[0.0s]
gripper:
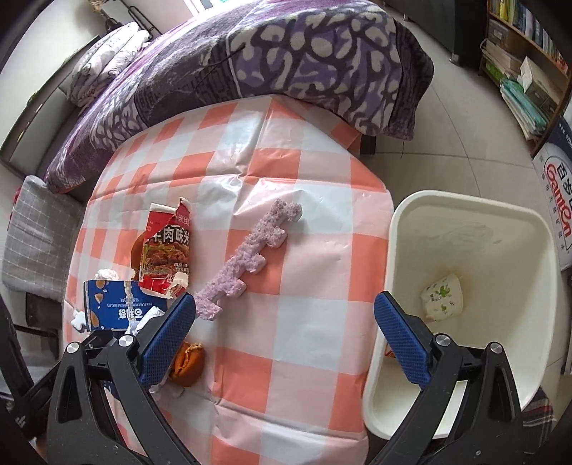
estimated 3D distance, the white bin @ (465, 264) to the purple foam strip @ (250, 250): 34 centimeters
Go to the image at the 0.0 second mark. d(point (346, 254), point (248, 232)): 9 centimeters
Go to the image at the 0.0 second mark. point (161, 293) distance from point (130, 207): 19 centimeters
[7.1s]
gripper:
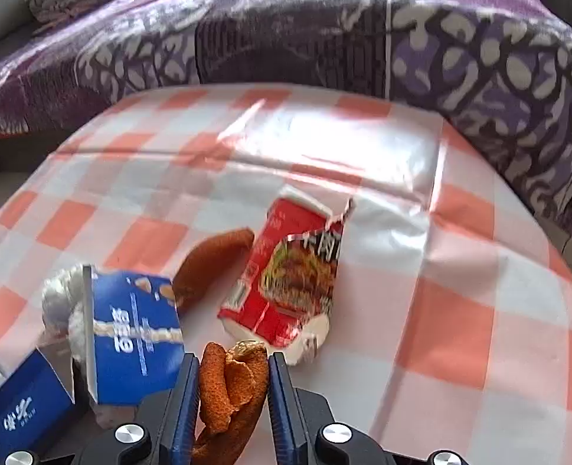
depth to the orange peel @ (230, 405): 10 centimeters
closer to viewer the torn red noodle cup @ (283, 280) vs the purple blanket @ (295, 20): the torn red noodle cup
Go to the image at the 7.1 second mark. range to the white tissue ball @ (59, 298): 21 centimeters
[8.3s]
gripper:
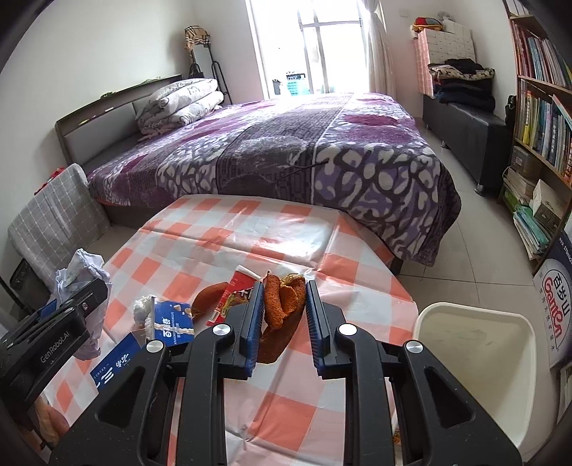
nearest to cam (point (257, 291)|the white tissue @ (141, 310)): point (257, 291)
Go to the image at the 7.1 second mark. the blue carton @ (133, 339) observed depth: 17 centimeters
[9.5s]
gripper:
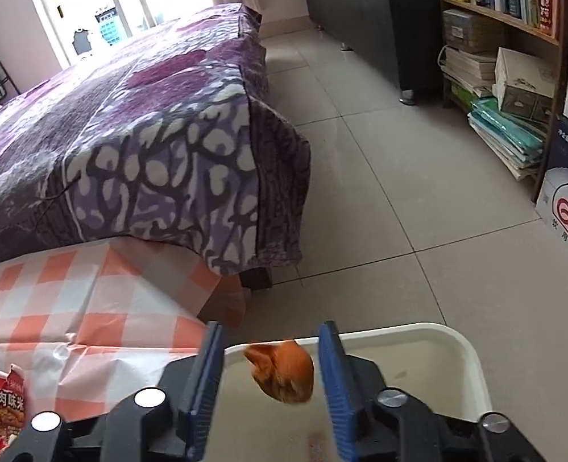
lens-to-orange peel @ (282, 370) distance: 11 centimeters
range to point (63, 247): 45 centimeters
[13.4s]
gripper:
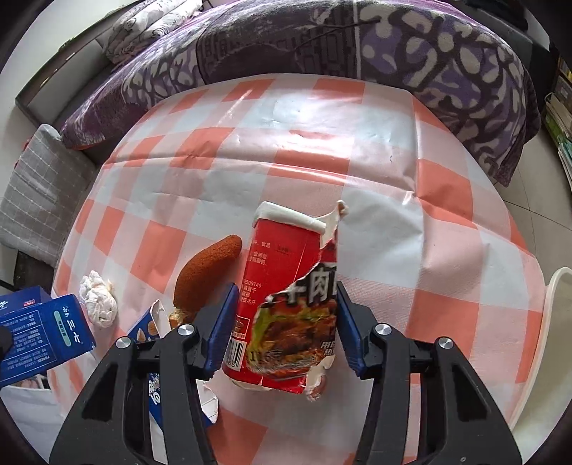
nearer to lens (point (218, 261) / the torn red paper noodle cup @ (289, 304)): the torn red paper noodle cup @ (289, 304)
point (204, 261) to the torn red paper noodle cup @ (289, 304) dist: 7 centimeters
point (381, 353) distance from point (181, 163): 22 centimeters
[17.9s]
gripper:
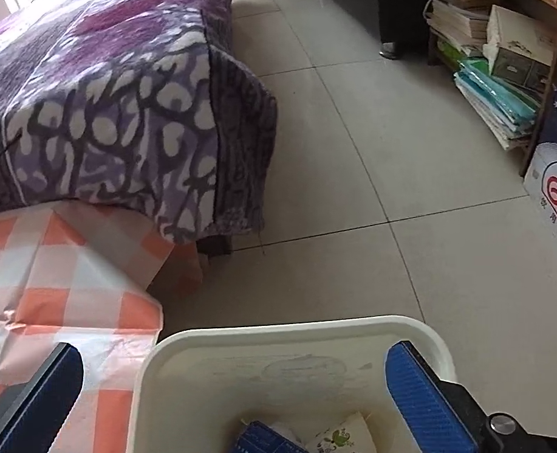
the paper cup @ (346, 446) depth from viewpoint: 39 centimeters
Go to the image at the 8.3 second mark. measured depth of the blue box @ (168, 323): 23 centimeters
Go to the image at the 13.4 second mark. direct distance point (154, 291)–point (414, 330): 19 centimeters
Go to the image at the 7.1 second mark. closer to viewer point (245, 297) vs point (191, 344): point (245, 297)
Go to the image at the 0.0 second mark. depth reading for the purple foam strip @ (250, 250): 19 centimeters
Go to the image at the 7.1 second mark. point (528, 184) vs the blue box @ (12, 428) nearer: the blue box @ (12, 428)
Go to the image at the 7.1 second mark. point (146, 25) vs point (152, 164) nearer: point (152, 164)
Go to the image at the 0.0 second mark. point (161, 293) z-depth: 19 centimeters
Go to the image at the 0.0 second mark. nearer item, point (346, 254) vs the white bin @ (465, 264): point (346, 254)
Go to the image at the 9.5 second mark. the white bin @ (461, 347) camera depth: 23 centimeters
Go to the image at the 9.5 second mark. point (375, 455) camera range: 6 centimeters
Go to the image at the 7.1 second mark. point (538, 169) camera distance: 34 centimeters
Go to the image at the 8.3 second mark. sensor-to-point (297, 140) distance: 51 centimeters
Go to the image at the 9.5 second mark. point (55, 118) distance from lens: 62 centimeters
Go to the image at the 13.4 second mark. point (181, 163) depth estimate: 19 centimeters
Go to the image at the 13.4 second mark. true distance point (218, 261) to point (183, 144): 15 centimeters
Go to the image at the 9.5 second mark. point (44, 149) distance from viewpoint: 51 centimeters
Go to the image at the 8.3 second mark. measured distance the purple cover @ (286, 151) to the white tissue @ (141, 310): 43 centimeters
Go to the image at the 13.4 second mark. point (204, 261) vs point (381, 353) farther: point (204, 261)
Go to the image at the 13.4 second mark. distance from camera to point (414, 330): 10 centimeters
